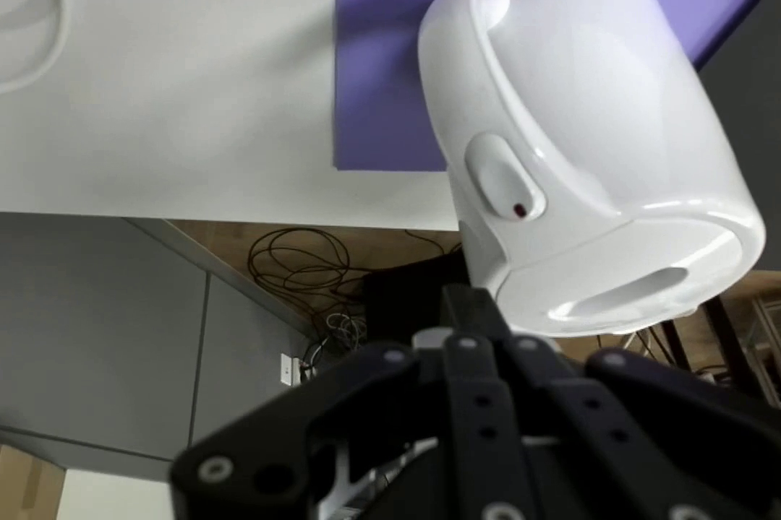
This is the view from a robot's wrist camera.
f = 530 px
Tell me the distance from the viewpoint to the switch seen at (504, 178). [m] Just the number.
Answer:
0.189
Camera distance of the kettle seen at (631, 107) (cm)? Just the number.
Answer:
21.0
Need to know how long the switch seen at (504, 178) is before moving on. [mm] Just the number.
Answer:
36
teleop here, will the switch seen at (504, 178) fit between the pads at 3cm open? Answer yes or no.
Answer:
yes
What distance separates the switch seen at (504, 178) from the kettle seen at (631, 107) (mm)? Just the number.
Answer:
67
